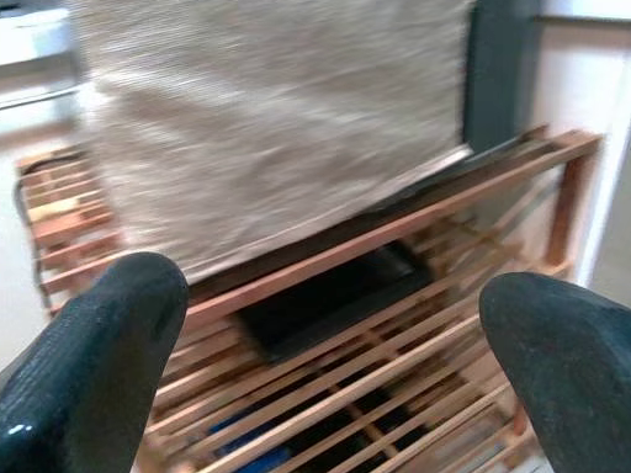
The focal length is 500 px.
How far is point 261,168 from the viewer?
35.5cm

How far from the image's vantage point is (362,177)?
409 millimetres

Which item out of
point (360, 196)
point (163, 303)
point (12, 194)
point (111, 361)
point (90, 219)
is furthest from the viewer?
point (12, 194)

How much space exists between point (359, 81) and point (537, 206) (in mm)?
394

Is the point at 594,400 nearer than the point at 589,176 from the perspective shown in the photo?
Yes

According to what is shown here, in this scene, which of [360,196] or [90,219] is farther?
[90,219]

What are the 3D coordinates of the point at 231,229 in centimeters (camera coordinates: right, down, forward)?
(-6.1, -0.5, 36.2)

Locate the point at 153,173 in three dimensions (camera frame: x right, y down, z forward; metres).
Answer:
(-0.105, -0.041, 0.320)

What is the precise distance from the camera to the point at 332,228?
43.7 centimetres

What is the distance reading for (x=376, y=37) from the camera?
36.4 cm

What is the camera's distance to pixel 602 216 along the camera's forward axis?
2.016 feet

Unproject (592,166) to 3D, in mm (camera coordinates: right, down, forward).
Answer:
(321, -81, 590)

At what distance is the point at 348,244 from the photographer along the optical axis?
42.8 cm

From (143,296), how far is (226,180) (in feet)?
0.879

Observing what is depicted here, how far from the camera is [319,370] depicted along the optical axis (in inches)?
23.44

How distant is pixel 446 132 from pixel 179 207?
0.820ft

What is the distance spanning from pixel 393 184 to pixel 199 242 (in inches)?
6.97

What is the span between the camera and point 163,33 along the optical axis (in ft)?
0.952

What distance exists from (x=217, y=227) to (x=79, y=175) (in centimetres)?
39.9

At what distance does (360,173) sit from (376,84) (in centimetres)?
6.9

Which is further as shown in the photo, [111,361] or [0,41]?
[0,41]

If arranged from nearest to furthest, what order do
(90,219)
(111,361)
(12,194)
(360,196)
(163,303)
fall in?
(111,361)
(163,303)
(360,196)
(90,219)
(12,194)

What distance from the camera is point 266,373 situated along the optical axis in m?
0.573
